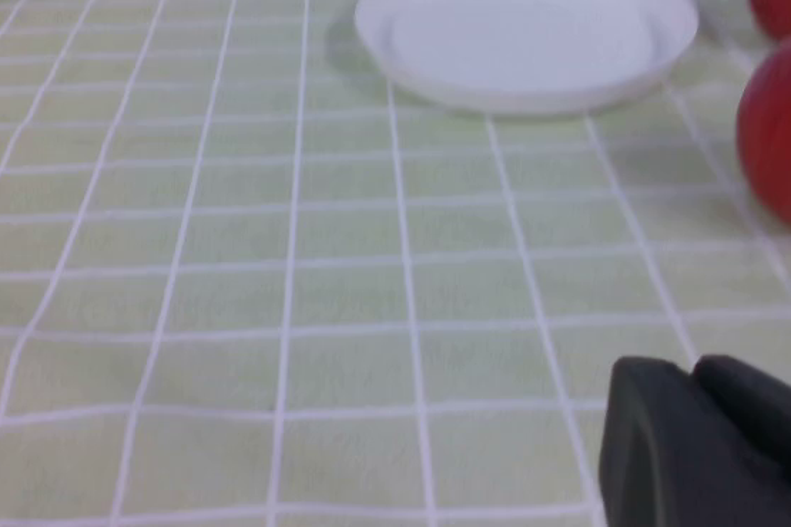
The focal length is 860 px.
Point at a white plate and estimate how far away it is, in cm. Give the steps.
Pixel: (523, 27)
Edge pixels: (357, 30), (697, 30)
Size in pixels = 697 - 357 = 340 px
Real size ≈ 19.8 cm
Distance = focal length × real size / size in pixels = 860 × 19.8 / 340 = 50.1 cm
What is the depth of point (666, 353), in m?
0.326
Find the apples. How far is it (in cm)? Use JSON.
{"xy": [777, 127], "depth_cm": 34.9}
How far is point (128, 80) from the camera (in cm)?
54.9
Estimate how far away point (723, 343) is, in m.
0.328
